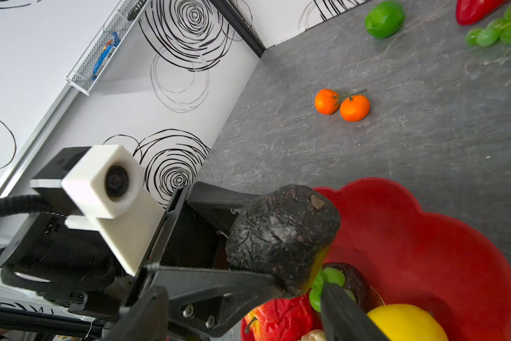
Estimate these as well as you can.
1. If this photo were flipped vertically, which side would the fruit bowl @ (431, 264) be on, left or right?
right
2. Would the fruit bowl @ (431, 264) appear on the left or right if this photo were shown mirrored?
left
